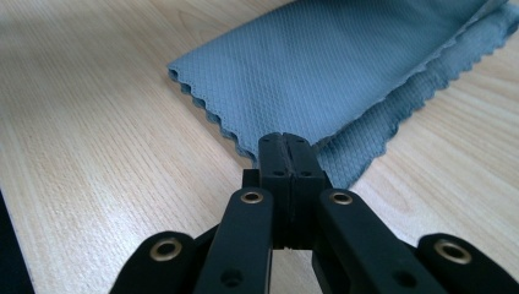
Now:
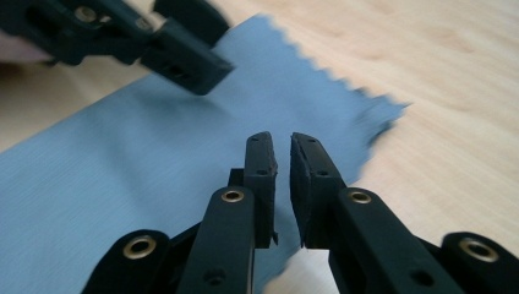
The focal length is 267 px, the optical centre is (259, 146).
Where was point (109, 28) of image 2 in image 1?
out of view
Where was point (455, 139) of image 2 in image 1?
out of view
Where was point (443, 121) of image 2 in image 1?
out of view
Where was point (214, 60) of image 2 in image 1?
moved
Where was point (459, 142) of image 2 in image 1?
out of view
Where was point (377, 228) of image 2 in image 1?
on the gripper
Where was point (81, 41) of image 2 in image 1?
moved
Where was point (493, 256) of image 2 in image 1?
on the gripper
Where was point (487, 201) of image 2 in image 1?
out of view
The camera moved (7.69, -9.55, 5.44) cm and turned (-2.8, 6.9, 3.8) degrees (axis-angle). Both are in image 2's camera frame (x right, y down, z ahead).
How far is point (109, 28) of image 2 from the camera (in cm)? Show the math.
In image 1: out of view, so can't triangulate
Depth by eye ≈ 8.9 cm
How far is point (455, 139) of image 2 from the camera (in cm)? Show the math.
In image 1: out of view, so can't triangulate
Depth by eye ≈ 15.5 cm
